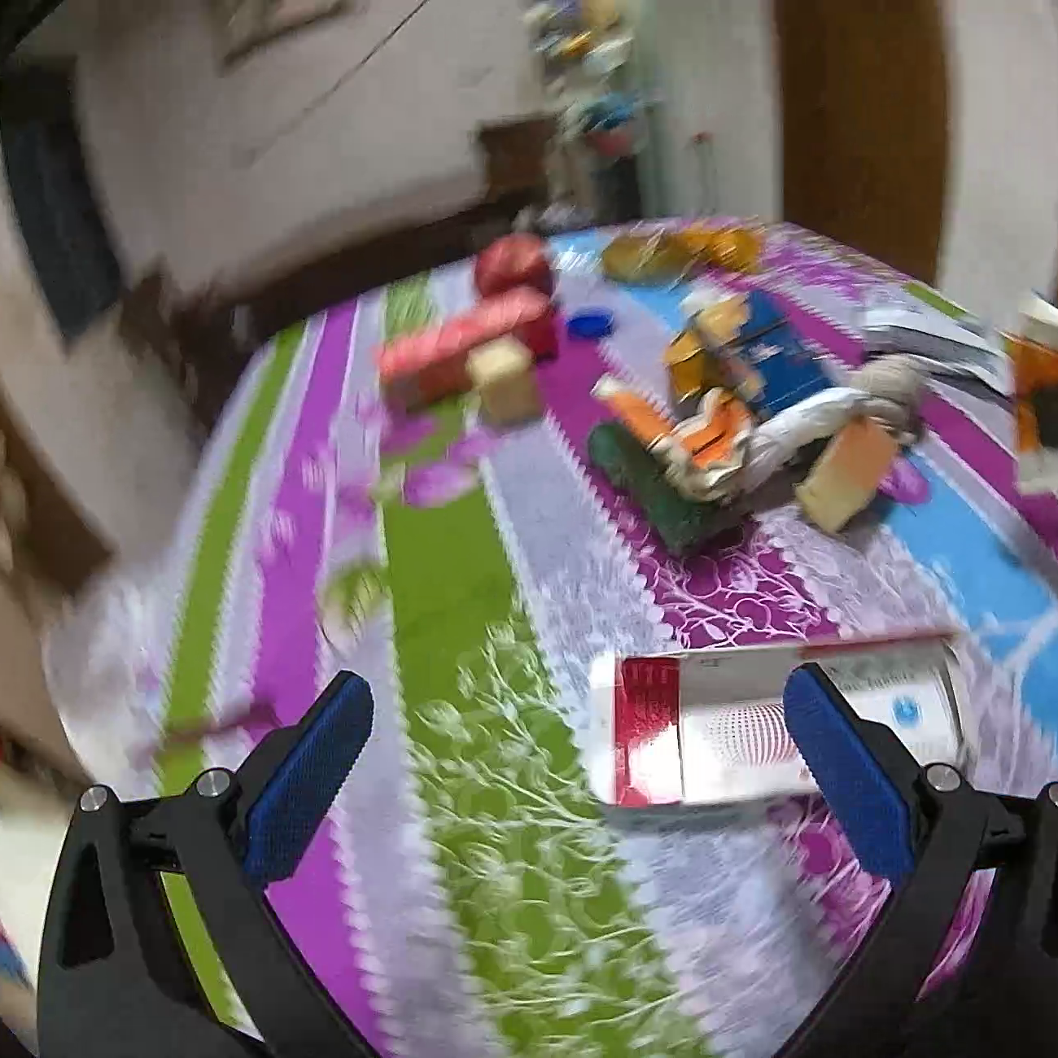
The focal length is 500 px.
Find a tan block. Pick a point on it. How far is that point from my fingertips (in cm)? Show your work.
Where the fingertips would meet: at (579, 671), depth ≈ 13.1 cm
Tan block: at (504, 389), depth ≈ 29.0 cm
Forward = object depth - fingertip depth = 29.0 - 13.1 = 15.9 cm
Right of the fingertips ≈ -4.5 cm
Down from the fingertips ≈ -12.6 cm
Total distance = sqrt(forward^2 + right^2 + down^2) = sqrt(15.9^2 + (-4.5)^2 + (-12.6)^2) = 20.8 cm
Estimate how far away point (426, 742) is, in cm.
17.5
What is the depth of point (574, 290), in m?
0.453
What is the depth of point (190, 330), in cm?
143.1
